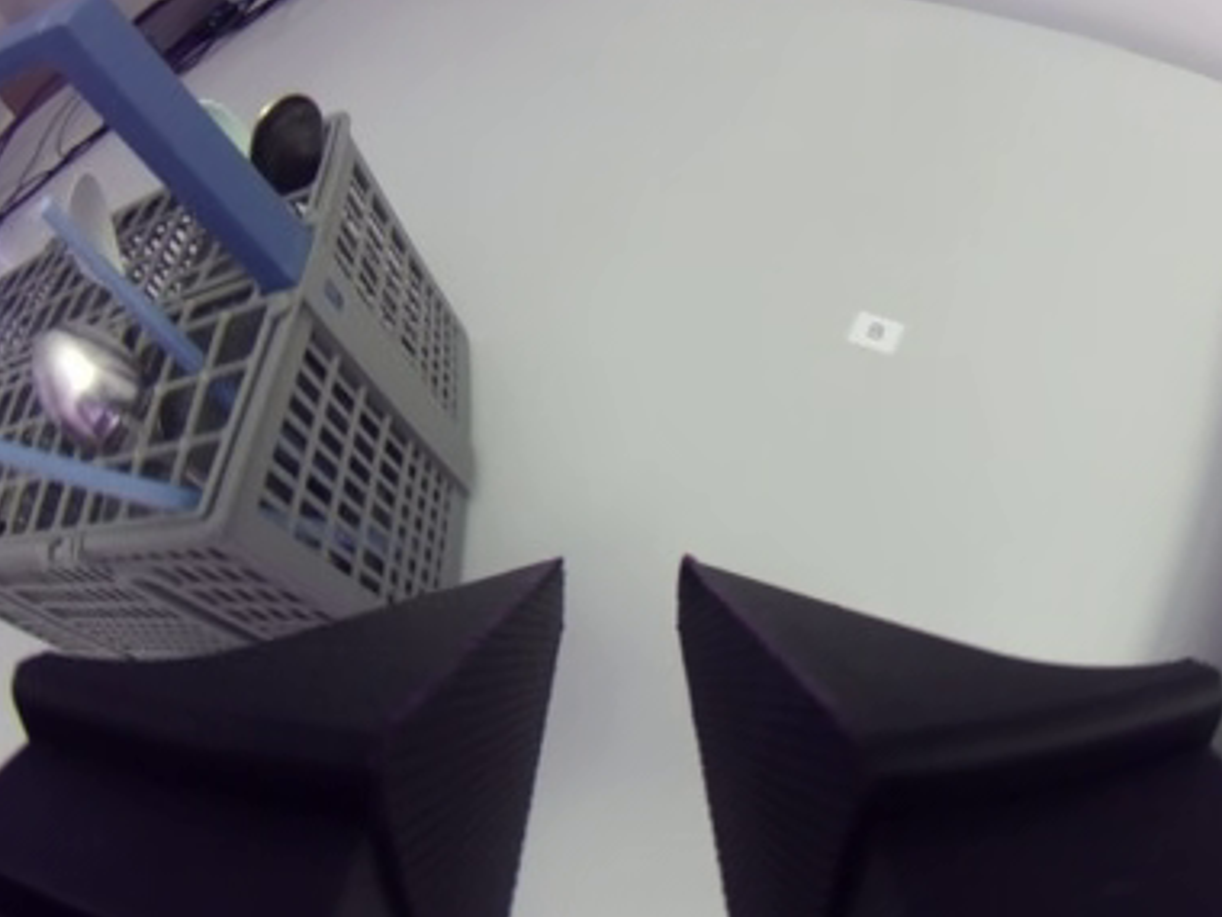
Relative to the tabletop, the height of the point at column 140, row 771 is 0.179 m.
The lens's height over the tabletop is 0.217 m.
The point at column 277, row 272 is 0.119 m above the tabletop.
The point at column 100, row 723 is 0.183 m above the tabletop.
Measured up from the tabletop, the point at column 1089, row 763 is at 0.167 m.
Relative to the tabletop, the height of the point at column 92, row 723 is 0.183 m.
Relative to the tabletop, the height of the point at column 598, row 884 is 0.000 m.
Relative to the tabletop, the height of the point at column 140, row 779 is 0.179 m.
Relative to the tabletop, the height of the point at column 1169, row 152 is 0.000 m.
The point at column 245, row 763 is 0.180 m above the tabletop.
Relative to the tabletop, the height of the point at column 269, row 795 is 0.178 m.
